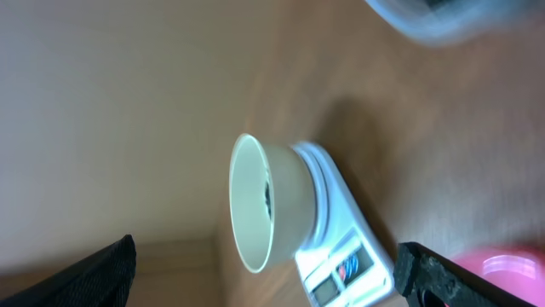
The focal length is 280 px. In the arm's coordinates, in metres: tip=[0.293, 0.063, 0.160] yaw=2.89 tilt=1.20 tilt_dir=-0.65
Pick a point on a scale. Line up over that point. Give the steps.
Scale: pixel (345, 265)
Going straight down, the gripper lands at: (540, 206)
Gap right in the image ≈ -0.151 m
Gap up in the image ≈ -0.100 m
Image right, in the arm's axes = (cos(yaw), sin(yaw)) = (cos(2.89), sin(2.89)) = (-0.969, 0.249)
Image up, in the arm's axes = (-sin(yaw), cos(yaw)) = (-0.249, -0.969)
Move = gap right × image right + gap up × image up = -0.151 × (-0.969, 0.249) + (-0.100) × (-0.249, -0.969) = (0.171, 0.059) m
Goal = tip + move = (0.293, 0.063) + (0.171, 0.059) = (0.464, 0.122) m
Distance to move = √(0.171² + 0.059²) = 0.181 m
Lined up before the move (within 0.02 m)? 0.181 ≥ 0.02, so no
